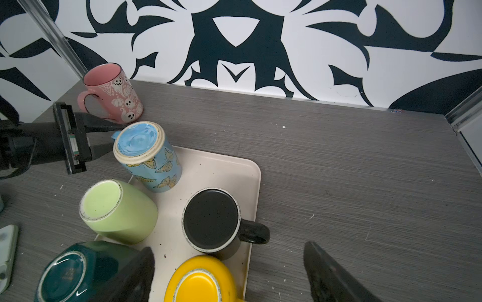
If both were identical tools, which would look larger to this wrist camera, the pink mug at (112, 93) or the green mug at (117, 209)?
the green mug
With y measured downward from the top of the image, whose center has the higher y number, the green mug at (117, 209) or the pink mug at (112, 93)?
the green mug
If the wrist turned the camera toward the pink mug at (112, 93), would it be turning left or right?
left
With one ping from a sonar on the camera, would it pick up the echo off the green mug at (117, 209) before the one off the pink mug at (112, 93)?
yes
